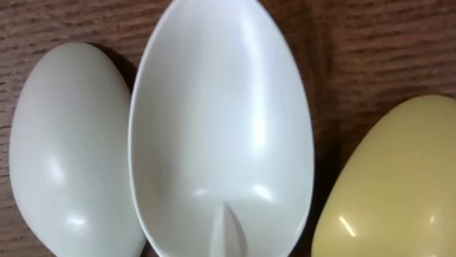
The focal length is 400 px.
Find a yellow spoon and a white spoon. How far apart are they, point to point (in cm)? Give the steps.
Yellow spoon: pixel (403, 235), depth ≈ 7.5 cm
White spoon: pixel (222, 147), depth ≈ 8.3 cm
Offset in the image plane ≈ 3.8 cm
Depth offset = 8.3 - 7.5 = 0.8 cm
Distance = √(offset in the image plane² + depth offset²) = √(3.8² + 0.8²) = 3.9 cm
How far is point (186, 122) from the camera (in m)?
0.08
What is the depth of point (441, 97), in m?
0.08
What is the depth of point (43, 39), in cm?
9.3
